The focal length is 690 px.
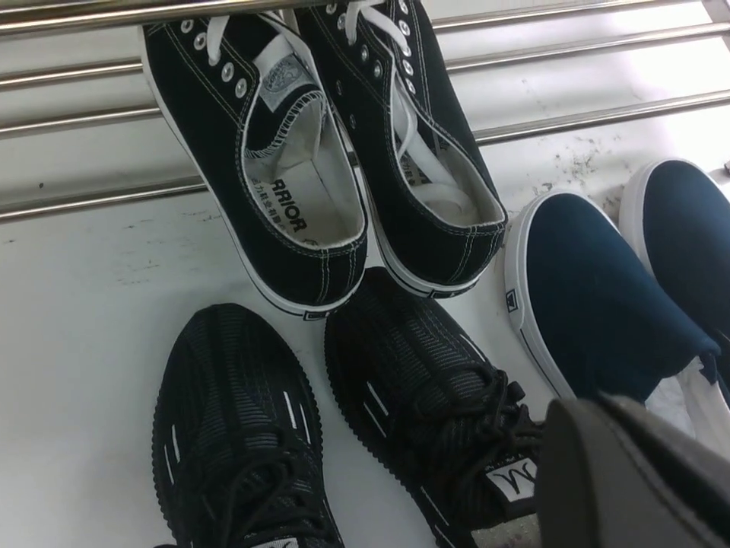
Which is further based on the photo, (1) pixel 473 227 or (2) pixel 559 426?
(1) pixel 473 227

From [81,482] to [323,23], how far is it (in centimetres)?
31.0

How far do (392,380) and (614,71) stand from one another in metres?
0.399

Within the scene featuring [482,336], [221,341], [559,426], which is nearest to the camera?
[559,426]

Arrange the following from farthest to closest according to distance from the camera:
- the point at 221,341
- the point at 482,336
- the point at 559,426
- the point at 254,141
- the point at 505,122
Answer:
the point at 505,122, the point at 482,336, the point at 221,341, the point at 254,141, the point at 559,426

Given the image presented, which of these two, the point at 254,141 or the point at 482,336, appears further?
the point at 482,336

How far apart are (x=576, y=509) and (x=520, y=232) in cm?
41.3

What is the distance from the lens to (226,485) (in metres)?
0.352

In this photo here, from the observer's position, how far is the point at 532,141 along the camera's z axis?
1.937 feet

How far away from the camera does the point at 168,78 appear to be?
36.6cm

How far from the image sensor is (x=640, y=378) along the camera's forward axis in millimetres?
448

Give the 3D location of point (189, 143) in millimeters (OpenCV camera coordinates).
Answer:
(-95, -71, 371)

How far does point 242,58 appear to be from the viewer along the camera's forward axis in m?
0.350

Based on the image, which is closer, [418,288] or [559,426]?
[559,426]

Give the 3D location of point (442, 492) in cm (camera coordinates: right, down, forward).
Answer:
(4.1, 11.6, 36.8)

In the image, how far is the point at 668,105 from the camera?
628mm

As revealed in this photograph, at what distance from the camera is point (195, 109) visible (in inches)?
14.23

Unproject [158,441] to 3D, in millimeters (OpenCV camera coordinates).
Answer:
(-123, 100, 402)

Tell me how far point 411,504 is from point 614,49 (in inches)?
17.89

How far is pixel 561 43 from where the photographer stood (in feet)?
2.099

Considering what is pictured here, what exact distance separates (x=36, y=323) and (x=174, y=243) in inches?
4.24

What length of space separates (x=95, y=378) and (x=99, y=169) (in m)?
0.164

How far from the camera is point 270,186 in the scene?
0.360m
